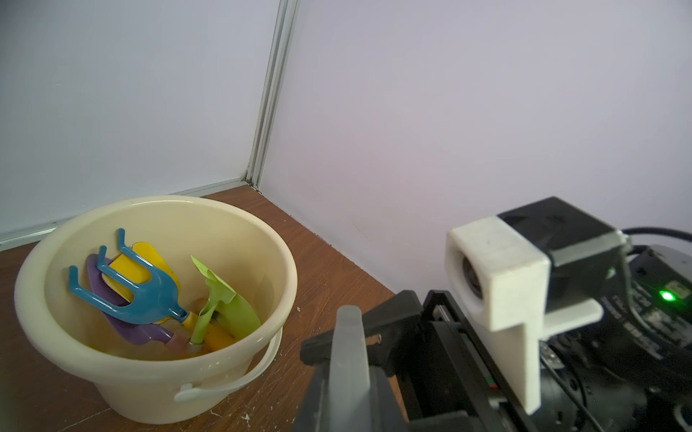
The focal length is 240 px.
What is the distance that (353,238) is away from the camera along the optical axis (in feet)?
2.31

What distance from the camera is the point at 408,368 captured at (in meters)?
0.16

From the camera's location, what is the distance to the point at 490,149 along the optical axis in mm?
486

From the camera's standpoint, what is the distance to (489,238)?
0.299 ft

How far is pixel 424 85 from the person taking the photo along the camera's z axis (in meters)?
0.51

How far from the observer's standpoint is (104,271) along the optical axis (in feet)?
0.79

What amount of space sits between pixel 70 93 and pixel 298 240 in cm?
43.9

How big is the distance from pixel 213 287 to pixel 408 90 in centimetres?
51.2

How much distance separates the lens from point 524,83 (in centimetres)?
43.2

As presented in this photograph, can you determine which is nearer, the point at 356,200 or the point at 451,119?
the point at 451,119

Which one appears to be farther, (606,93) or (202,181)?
(202,181)

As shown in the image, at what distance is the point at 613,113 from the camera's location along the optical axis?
0.39 m

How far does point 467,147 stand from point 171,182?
669mm

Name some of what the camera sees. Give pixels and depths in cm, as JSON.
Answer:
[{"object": "blue fork", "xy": [150, 296], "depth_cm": 26.8}, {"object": "purple trowel", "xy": [131, 328], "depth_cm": 25.5}]

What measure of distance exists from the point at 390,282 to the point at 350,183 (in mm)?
284

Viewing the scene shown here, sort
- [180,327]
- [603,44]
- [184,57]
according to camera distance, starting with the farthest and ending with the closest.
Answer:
[184,57] > [603,44] > [180,327]

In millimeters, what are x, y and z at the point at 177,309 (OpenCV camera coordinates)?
(-202, 86, 292)

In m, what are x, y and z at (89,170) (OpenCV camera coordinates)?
(-0.446, -0.101, 0.421)
